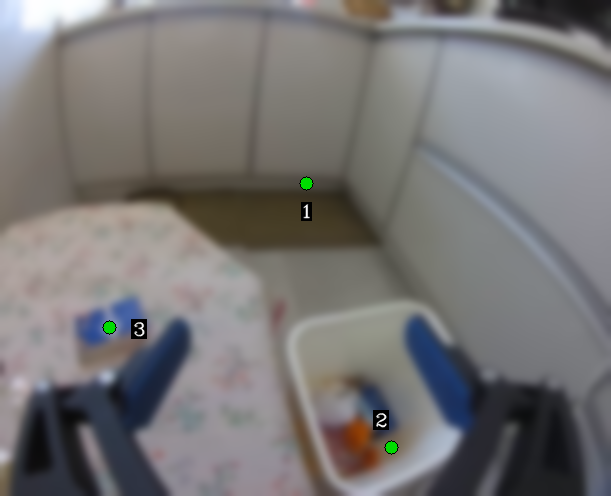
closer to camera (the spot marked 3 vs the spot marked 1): The spot marked 3.
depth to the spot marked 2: 15.2 inches.
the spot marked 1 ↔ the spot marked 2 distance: 39.7 inches.
